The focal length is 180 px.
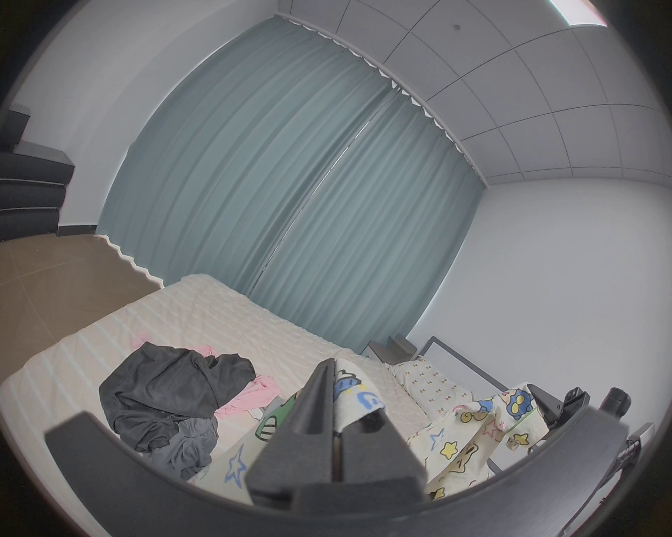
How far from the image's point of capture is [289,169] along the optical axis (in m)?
1.268

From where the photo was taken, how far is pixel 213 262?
1.251 m

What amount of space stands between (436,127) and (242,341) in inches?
102.04

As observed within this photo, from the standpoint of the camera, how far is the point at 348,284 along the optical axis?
158.5 cm

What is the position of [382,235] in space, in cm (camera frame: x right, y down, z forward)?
(43.3, -29.0, 158.4)

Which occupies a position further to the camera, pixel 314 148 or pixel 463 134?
pixel 463 134

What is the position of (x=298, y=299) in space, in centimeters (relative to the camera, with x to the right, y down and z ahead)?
(-29.9, 26.6, 148.8)

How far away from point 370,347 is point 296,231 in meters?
1.369

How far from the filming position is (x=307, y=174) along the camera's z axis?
1311 millimetres

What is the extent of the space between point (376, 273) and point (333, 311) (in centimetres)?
52.0

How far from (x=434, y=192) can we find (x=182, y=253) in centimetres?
238.8

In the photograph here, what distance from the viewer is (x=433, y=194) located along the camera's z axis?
1.654m

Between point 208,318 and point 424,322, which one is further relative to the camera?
point 424,322

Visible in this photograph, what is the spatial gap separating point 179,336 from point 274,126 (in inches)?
59.67

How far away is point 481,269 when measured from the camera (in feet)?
4.926

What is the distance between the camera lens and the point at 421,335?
1.717 meters

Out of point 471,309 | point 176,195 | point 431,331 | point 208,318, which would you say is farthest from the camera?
point 431,331

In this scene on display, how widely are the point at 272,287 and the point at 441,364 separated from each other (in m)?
1.600

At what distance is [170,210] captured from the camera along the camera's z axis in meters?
1.079

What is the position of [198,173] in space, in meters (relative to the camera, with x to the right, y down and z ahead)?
(-1.040, -0.722, 1.088)

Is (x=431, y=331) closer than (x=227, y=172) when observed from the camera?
No

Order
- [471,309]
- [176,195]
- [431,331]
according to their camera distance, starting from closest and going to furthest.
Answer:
[176,195]
[471,309]
[431,331]

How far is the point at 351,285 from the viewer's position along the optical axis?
159.4 centimetres
